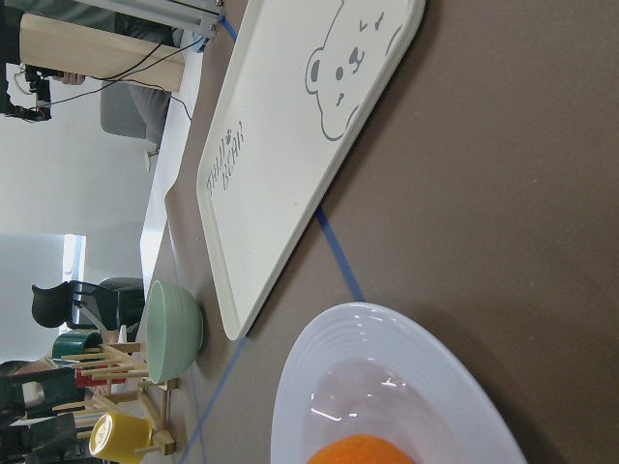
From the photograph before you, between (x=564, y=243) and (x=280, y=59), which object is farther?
(x=280, y=59)

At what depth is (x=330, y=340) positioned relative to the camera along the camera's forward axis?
0.259 meters

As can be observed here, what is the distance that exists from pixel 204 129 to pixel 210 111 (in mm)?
31

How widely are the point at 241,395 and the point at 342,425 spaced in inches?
8.60

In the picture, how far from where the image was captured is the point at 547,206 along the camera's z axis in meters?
0.181

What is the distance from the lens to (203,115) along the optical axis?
25.18 inches

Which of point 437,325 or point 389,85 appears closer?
point 437,325

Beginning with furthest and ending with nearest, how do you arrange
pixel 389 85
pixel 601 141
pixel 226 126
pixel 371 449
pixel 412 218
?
pixel 226 126 → pixel 389 85 → pixel 412 218 → pixel 371 449 → pixel 601 141

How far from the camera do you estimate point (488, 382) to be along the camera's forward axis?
20.1 cm

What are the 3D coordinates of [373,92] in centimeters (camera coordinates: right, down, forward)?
(3.9, -8.5, 27.4)

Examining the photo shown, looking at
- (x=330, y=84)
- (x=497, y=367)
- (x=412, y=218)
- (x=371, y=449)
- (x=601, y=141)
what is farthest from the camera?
(x=330, y=84)

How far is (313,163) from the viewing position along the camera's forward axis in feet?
1.143

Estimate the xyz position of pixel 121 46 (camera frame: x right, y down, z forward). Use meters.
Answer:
(-0.490, -0.478, 1.158)

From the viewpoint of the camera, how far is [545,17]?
0.186 m

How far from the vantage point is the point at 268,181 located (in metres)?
0.424

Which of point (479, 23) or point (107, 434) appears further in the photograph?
point (107, 434)

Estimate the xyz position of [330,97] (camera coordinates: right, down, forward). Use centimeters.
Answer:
(1.5, -9.9, 33.1)

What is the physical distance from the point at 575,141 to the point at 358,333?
13.5 centimetres

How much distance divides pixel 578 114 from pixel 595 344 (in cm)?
8.7

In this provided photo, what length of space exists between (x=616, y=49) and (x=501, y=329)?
11.8cm

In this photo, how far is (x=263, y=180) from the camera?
17.08 inches

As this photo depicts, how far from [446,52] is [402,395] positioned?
18.0 centimetres

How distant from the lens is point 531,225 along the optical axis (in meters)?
0.187
